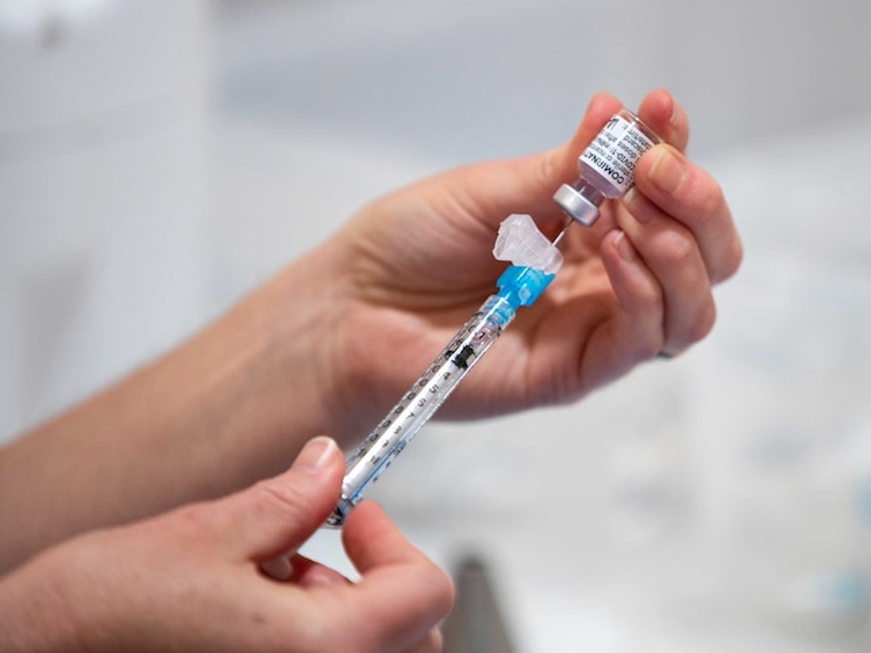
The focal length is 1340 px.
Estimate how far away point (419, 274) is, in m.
0.425
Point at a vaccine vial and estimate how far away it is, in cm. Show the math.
Pixel: (606, 166)
Opposite edges: (570, 216), (640, 120)
Span in pixels = sqrt((640 - 570)^2 + (216 - 120)^2) = 119 px
True span: about 3.2 cm
Depth = focal length * true span / span in pixels = 1340 * 3.2 / 119 = 36.0 cm
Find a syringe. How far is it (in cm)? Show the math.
Pixel: (501, 308)
Opposite edges: (327, 522), (639, 122)
Span in pixels = sqrt((639 - 327)^2 + (522 - 122)^2) = 507 px
True span: about 13.9 cm
Depth = focal length * true span / span in pixels = 1340 * 13.9 / 507 = 36.7 cm
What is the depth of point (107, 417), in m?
0.471
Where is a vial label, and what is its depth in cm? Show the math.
Pixel: (617, 153)
Opposite edges: (609, 181), (627, 120)
Span in pixels = sqrt((627 - 609)^2 + (181 - 120)^2) = 64 px
True span: about 1.7 cm
Depth = focal length * true span / span in pixels = 1340 * 1.7 / 64 = 35.6 cm
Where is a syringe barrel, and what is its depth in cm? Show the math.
Pixel: (421, 402)
Opposite edges: (327, 524), (505, 297)
Span in pixels = sqrt((505 - 327)^2 + (524 - 297)^2) = 288 px
True span: about 8.0 cm
Depth = focal length * true span / span in pixels = 1340 * 8.0 / 288 = 37.2 cm
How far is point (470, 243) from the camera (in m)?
0.414
